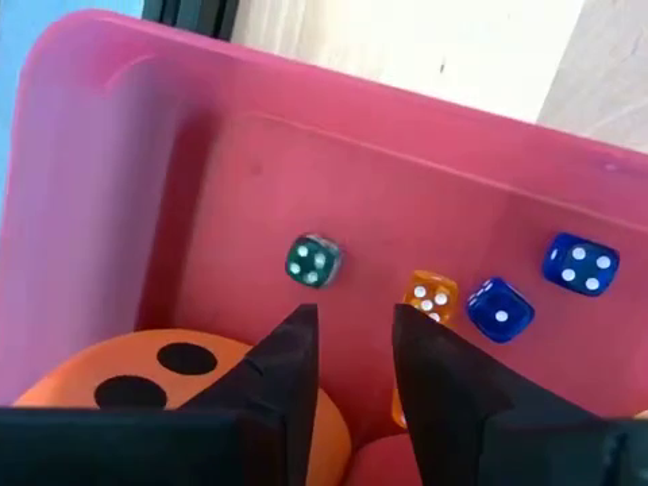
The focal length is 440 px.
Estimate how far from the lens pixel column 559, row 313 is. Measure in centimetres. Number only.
13.1
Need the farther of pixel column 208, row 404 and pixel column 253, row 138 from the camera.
pixel column 253, row 138
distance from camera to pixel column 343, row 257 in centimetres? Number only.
14.4
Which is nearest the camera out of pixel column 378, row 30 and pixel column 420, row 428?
pixel column 420, row 428
